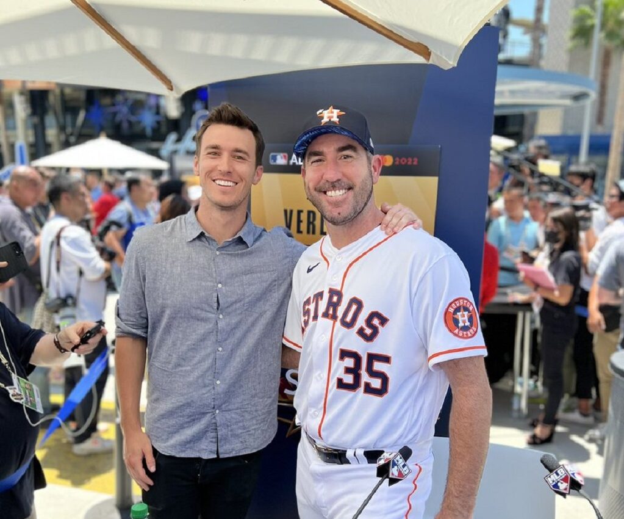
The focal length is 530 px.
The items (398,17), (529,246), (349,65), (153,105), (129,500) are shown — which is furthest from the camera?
(153,105)

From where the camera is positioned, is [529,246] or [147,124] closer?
[529,246]

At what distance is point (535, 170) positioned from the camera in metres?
8.69

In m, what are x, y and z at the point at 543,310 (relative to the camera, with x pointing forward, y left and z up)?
(4.66, -2.05, -0.45)

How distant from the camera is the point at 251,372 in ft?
6.91

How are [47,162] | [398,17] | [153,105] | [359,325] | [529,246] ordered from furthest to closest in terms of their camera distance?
[153,105], [47,162], [529,246], [359,325], [398,17]

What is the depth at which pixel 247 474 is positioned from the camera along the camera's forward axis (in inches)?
86.4

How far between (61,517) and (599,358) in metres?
4.52

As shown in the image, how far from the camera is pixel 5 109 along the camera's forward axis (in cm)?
2983

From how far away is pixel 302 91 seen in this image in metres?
2.81

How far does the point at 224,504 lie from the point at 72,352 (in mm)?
895

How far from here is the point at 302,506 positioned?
2.00 m

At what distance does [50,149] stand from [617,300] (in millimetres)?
31270

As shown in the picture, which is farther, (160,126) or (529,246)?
(160,126)

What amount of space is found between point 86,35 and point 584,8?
1264 inches

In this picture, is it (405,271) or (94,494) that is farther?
(94,494)

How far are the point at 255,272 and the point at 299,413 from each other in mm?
583

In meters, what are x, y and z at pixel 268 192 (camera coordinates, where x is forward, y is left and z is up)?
(2.97, 0.25, 0.38)

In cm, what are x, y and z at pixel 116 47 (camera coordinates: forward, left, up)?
(239, 89, 96)

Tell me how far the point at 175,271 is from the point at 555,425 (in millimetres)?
4160

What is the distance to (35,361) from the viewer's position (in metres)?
2.24

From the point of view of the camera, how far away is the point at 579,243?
15.1ft

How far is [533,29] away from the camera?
98.2 ft
